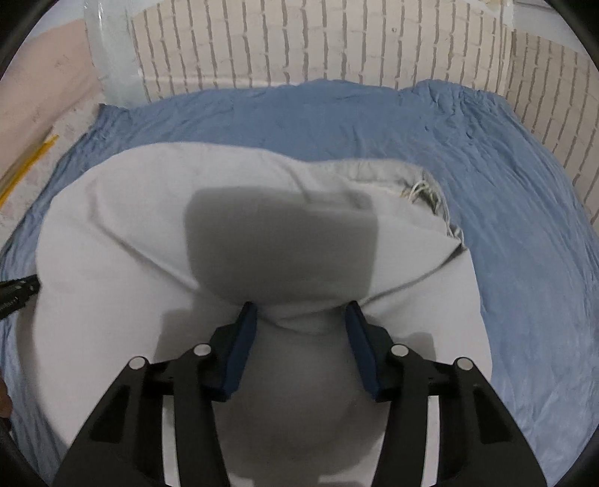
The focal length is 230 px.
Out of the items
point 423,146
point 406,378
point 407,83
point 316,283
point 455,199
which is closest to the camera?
point 406,378

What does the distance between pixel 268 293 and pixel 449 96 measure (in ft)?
3.085

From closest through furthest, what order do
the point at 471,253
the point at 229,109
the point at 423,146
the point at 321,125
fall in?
the point at 471,253 → the point at 423,146 → the point at 321,125 → the point at 229,109

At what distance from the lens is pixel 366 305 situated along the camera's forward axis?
4.66 inches

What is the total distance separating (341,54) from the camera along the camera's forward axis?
26.18 inches

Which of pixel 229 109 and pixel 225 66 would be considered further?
pixel 225 66

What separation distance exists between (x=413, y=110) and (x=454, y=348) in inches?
28.68

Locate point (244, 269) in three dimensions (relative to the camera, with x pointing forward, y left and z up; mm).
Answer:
(120, 30, -12)

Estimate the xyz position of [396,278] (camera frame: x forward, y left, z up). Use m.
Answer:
(0.119, -0.053, -0.017)

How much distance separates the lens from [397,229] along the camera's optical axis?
0.382ft

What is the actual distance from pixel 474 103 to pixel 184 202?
39.09 inches

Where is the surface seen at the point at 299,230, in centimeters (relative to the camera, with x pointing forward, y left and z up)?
(11.5, 0.1, 0.9)

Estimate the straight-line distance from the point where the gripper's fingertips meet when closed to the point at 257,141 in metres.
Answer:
0.439

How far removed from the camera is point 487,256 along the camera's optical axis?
25.0 centimetres

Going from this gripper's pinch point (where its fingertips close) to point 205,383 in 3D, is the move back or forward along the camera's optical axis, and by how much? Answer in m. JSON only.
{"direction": "back", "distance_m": 0.071}

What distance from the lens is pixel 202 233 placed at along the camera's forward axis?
117 mm

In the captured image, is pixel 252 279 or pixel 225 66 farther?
pixel 225 66

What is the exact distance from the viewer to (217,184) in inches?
4.49

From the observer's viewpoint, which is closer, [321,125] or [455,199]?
[455,199]

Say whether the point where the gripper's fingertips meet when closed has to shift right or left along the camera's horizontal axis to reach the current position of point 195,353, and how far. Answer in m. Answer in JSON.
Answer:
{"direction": "left", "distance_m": 0.038}

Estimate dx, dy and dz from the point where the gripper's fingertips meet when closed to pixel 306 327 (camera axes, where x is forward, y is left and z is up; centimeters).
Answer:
(-0.6, -0.2, -0.8)

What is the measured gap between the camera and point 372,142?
1.424 feet

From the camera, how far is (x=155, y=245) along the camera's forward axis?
11.9 centimetres

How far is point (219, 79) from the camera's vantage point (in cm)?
75.6

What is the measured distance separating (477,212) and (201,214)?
40.2 cm

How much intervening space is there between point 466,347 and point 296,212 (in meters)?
0.129

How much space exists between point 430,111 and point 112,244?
2.739ft
